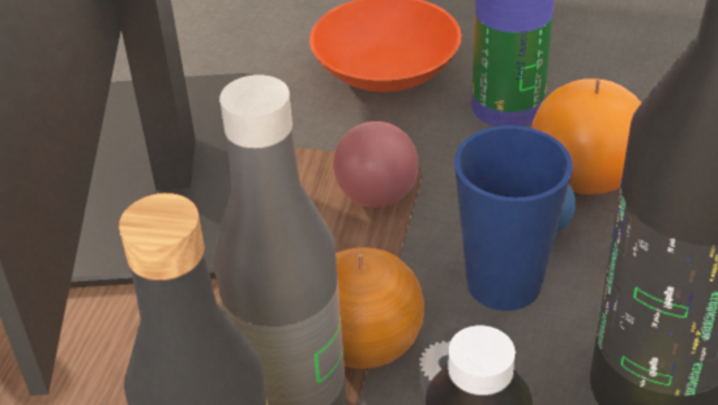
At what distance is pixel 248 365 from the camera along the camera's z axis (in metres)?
0.461

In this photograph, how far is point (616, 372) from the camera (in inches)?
23.25

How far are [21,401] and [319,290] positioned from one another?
22.9cm

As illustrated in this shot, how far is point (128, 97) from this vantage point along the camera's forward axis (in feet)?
2.758

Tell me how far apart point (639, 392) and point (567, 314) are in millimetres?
97

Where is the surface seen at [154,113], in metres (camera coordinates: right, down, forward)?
(-0.136, -0.059, 0.712)

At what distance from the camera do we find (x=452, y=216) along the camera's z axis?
2.439ft

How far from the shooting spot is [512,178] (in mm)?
671

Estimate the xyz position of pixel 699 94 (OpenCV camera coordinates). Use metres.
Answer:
(0.147, -0.047, 0.472)

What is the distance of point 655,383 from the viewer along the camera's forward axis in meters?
0.575

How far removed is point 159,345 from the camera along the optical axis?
1.426 feet

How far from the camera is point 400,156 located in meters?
0.715

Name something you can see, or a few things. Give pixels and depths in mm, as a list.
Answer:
- bottle (191, 367): 438 mm
- ball (375, 163): 710 mm
